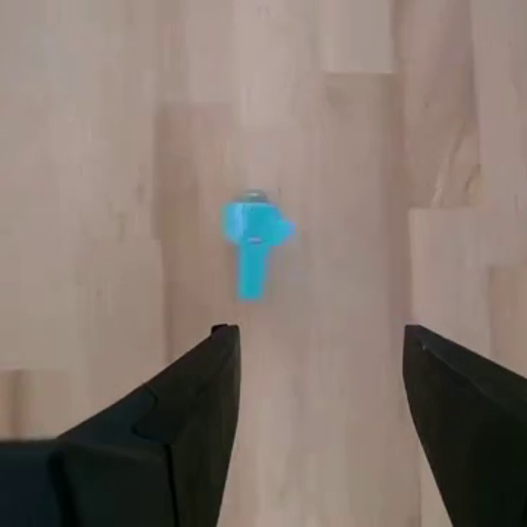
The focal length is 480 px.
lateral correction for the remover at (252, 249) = left
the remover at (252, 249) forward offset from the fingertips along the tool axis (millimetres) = 119
